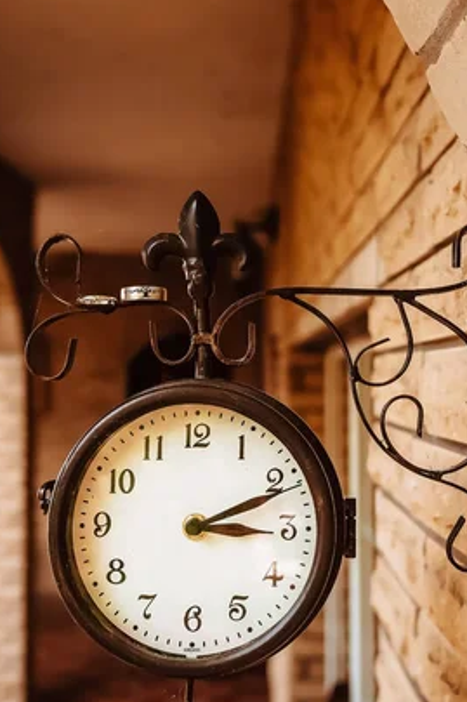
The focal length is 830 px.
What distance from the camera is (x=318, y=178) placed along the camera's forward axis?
2.48 meters

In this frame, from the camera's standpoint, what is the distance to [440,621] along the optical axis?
105 centimetres

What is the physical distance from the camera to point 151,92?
3.64 meters

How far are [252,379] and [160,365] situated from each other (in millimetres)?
6614

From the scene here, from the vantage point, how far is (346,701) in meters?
2.72

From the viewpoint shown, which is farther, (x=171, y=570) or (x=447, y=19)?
(x=171, y=570)

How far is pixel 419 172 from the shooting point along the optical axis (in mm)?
1165

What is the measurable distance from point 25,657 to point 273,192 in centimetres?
332

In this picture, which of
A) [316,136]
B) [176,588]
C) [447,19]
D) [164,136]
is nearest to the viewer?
[447,19]

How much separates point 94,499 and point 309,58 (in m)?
1.98

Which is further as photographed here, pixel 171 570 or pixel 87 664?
pixel 87 664

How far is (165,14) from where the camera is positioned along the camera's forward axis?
9.60 feet

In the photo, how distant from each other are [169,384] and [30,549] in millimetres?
4784

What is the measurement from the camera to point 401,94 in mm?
1274

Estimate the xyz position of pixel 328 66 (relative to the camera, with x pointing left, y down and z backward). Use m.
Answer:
(-0.24, -0.70, -2.09)

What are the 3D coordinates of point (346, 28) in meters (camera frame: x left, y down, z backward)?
(-0.24, -0.68, -1.78)

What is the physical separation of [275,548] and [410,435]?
45 cm

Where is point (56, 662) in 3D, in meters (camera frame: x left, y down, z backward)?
(1.38, 2.44, -6.37)

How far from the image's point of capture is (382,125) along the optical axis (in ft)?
4.72

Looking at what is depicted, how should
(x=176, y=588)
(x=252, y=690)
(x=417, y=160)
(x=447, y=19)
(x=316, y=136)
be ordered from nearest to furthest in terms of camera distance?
1. (x=447, y=19)
2. (x=176, y=588)
3. (x=417, y=160)
4. (x=316, y=136)
5. (x=252, y=690)

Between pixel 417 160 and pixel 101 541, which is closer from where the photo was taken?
pixel 101 541

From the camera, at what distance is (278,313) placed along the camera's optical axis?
446 cm

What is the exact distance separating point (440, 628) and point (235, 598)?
1.05ft
